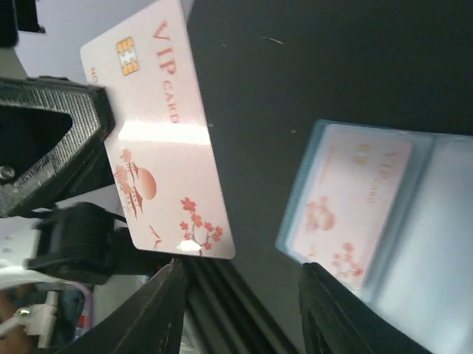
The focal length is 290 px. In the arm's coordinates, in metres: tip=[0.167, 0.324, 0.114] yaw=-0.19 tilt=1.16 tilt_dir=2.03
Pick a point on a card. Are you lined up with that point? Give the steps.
Card: at (158, 147)
Spot straight below the gripper: (390, 281)
Error right in the picture ≈ -0.008 m
Error up in the picture ≈ 0.043 m
Picture right, in the arm's axes = (cos(yaw), sin(yaw)) = (cos(-0.19), sin(-0.19)) = (0.982, -0.189)
Picture up, in the arm's axes = (-sin(yaw), cos(yaw)) = (0.189, 0.982)
Move = error right · picture right + error up · picture up = -0.008 · (0.982, -0.189) + 0.043 · (0.189, 0.982) = (0.000, 0.044) m
New position = tip + move = (0.167, 0.324) + (0.000, 0.044) = (0.167, 0.368) m
Distance to move = √(0.000² + 0.044²) = 0.044 m
Lined up (within 0.02 m)? 0.044 ≥ 0.02, so no
